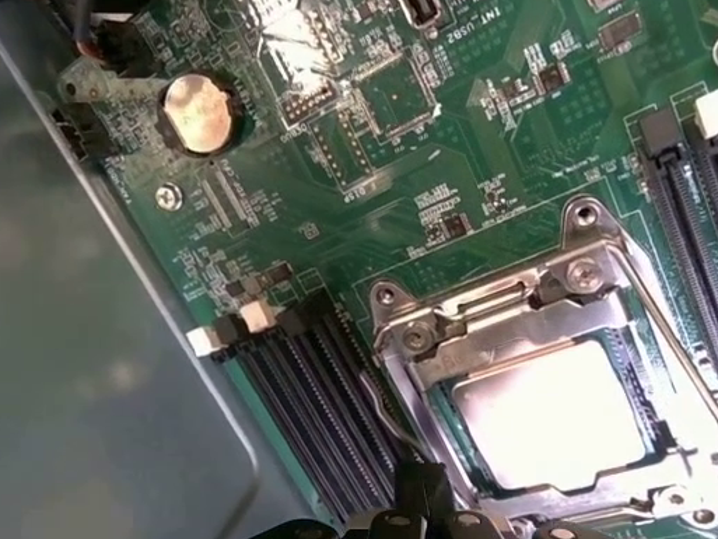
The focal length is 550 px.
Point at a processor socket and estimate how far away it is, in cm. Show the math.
Position in the image: (547, 388)
Edge pixels: (479, 450), (625, 394)
Apparent size = sqrt((625 - 479)**2 + (450 - 394)**2) = 156 px
Actual size ~ 4.2 cm
Depth = focal length * actual size / apparent size = 550 * 4.2 / 156 = 14.8 cm
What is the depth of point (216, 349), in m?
0.16
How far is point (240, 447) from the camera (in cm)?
17.9
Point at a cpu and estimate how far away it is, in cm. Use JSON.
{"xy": [553, 415], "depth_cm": 14.7}
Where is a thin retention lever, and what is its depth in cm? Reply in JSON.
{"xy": [382, 412], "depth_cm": 16.8}
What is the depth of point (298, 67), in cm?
13.8
